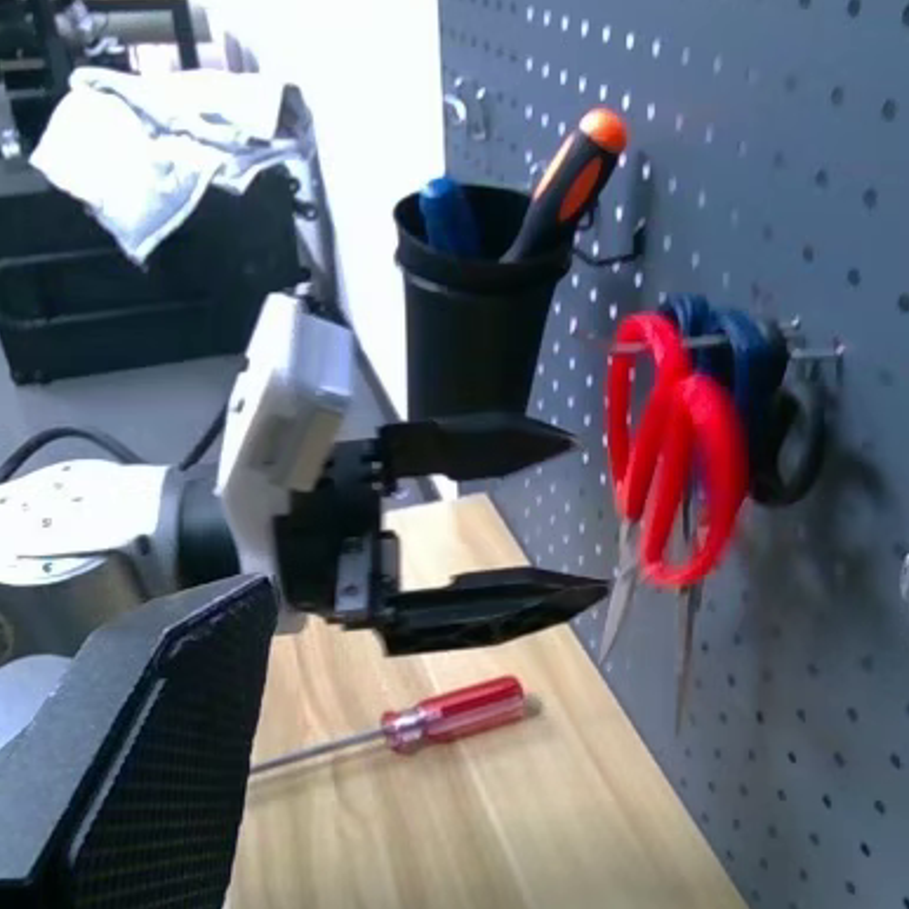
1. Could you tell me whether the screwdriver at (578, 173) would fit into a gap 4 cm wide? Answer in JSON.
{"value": true}
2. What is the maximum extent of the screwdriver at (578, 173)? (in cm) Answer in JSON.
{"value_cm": 6.9}
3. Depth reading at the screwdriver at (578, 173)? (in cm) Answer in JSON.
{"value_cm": 38.7}
